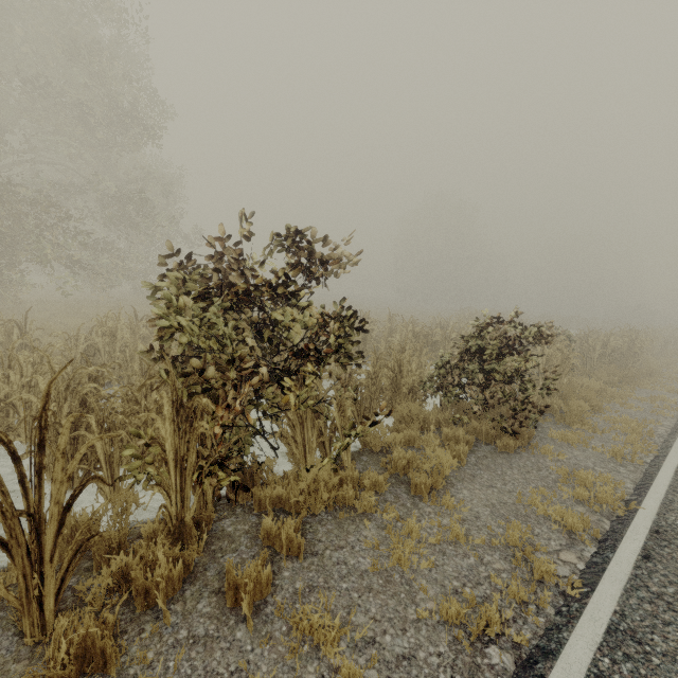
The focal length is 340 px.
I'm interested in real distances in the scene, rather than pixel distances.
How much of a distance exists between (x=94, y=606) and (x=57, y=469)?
48.4 inches

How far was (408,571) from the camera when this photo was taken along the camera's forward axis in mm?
3402

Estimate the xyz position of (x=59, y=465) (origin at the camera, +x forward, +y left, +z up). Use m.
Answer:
(2.47, 2.04, -0.92)

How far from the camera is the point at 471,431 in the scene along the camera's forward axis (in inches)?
273

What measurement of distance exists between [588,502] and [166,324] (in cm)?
609

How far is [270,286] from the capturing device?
155 inches

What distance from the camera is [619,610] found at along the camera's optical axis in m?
3.03

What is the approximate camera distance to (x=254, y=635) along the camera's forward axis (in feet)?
8.89

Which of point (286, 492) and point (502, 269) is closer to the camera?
point (286, 492)

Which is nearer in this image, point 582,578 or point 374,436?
point 582,578

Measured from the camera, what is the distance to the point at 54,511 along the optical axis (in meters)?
2.49

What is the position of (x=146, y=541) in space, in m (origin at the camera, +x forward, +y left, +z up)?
(3.33, 1.89, -1.99)

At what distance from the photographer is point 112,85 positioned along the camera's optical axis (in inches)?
585

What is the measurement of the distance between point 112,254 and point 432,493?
21828mm

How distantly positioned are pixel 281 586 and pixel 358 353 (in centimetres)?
329

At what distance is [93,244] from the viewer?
58.0 ft

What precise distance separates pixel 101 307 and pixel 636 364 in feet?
88.5

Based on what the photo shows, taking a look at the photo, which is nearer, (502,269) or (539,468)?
(539,468)

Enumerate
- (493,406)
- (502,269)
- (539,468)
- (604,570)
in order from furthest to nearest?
(502,269)
(493,406)
(539,468)
(604,570)

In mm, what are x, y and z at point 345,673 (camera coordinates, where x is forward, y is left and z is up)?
(2445, -50, -2411)

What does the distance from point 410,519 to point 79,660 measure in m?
3.08

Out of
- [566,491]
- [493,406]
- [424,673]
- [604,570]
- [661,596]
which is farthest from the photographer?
[493,406]

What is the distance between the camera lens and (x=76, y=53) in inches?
535
